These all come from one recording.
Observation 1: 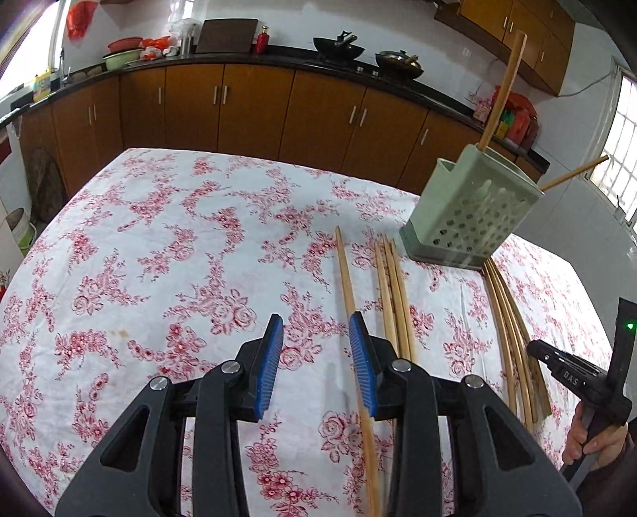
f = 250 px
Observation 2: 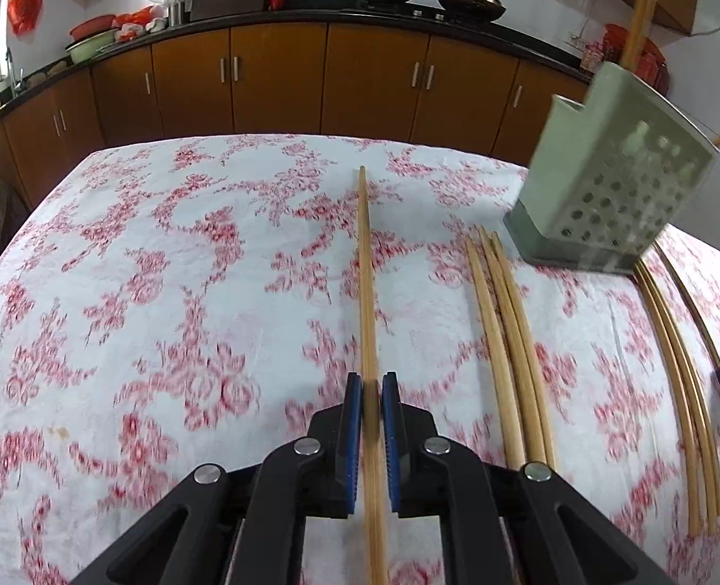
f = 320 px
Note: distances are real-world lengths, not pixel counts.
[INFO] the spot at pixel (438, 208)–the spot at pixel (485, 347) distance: 11 centimetres
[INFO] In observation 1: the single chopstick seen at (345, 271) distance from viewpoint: 22 centimetres
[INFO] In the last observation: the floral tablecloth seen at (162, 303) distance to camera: 15 centimetres
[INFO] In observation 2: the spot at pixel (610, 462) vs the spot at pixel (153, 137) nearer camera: The spot at pixel (610, 462)
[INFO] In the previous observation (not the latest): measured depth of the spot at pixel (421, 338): 19 centimetres
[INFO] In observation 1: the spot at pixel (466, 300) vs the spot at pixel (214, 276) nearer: The spot at pixel (214, 276)
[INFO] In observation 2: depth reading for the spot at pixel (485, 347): 15 centimetres
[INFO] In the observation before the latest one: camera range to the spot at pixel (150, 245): 19 centimetres
